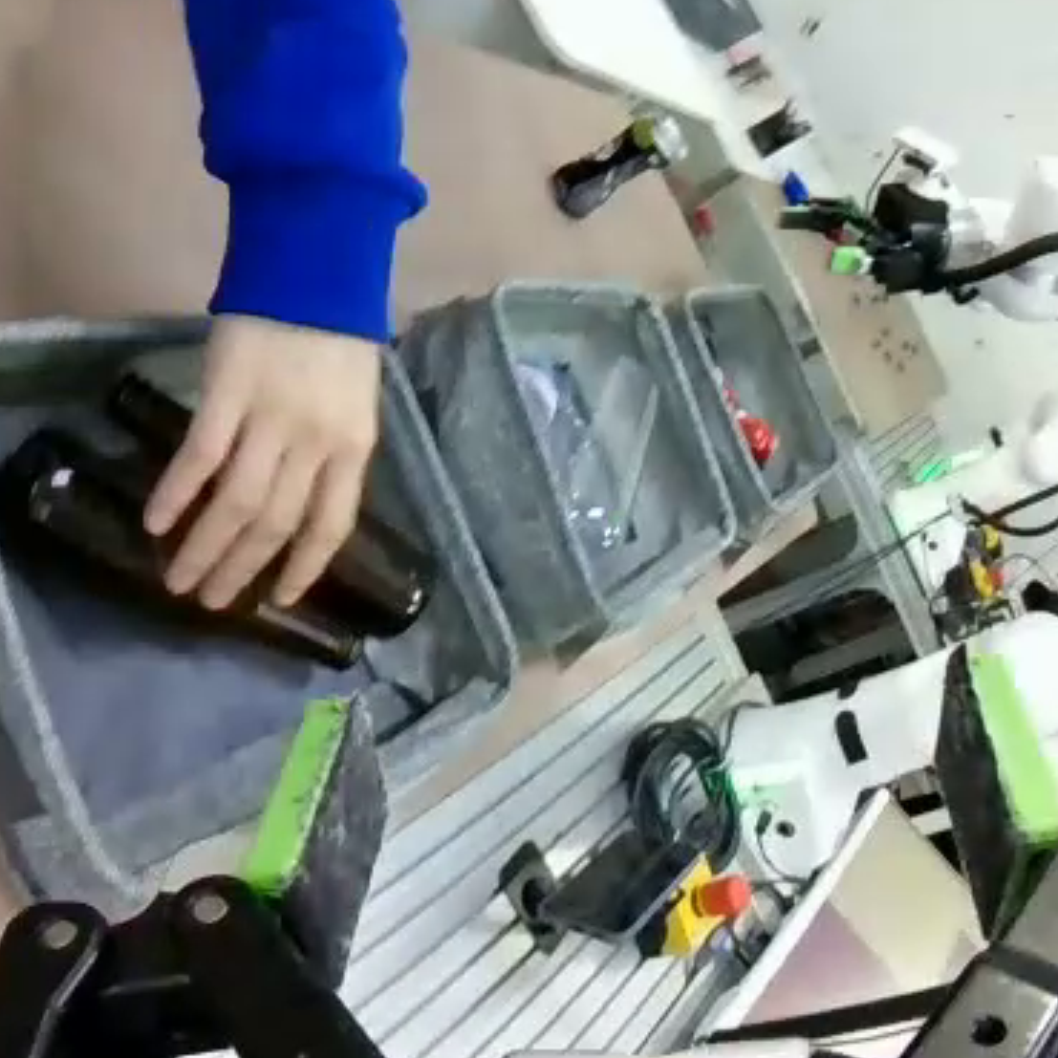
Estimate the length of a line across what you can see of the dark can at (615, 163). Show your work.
Physical span ≈ 13.5 cm
Edge pixels: (558, 197), (677, 128)
Span in the image = √((677 - 558)² + (197 - 128)²) = 138 px
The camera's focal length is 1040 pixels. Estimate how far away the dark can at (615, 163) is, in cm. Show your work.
Distance = focal length × physical span / span in the image = 1040 × 13.5 / 138 = 101.7 cm
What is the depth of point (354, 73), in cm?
42.0
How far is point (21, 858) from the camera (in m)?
0.35
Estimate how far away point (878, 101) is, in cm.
319.9
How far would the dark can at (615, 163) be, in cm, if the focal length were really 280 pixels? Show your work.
Distance = focal length × physical span / span in the image = 280 × 13.5 / 138 = 27.4 cm
